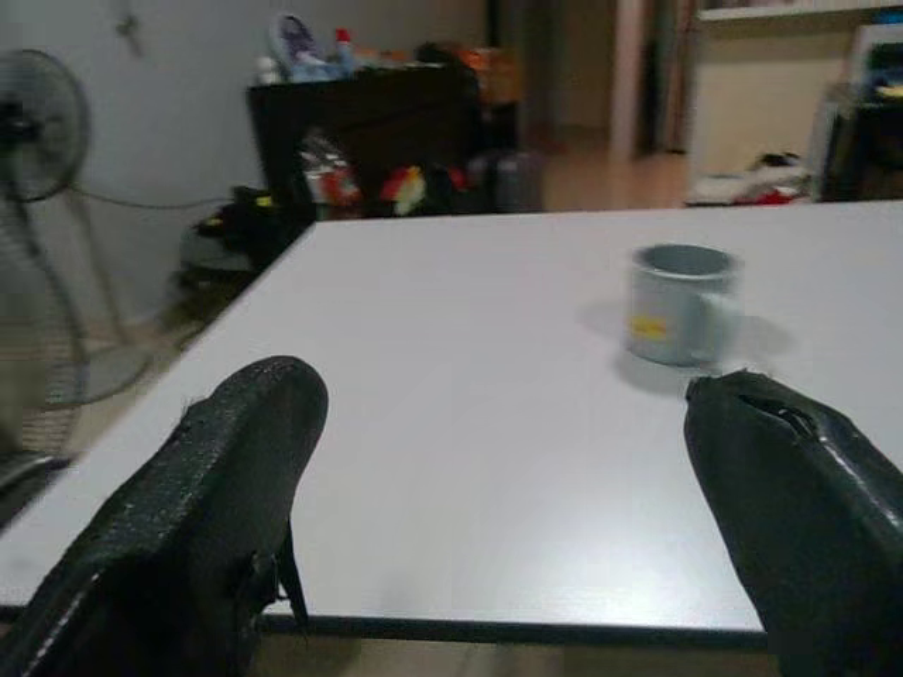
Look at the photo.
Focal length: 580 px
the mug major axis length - 9.4 cm
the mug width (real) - 6.5 cm
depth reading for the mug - 39.4 cm
